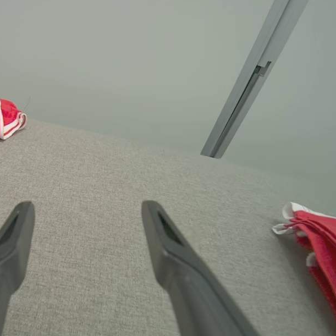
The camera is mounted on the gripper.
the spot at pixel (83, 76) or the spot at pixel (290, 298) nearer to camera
Of the spot at pixel (83, 76) and the spot at pixel (290, 298), the one in front from the camera's view is the spot at pixel (290, 298).
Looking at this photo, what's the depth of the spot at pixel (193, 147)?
Relative to the camera, the spot at pixel (193, 147) sits at a depth of 77.9 cm.
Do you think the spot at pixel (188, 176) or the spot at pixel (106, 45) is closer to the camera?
Between the spot at pixel (188, 176) and the spot at pixel (106, 45), the one closer to the camera is the spot at pixel (188, 176).
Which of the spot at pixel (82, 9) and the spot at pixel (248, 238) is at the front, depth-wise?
The nearer to the camera, of the spot at pixel (82, 9) and the spot at pixel (248, 238), is the spot at pixel (248, 238).
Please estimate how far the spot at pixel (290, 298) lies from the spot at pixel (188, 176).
The real-world distance between the spot at pixel (290, 298) and the spot at pixel (188, 176) is approximately 17.0 cm.
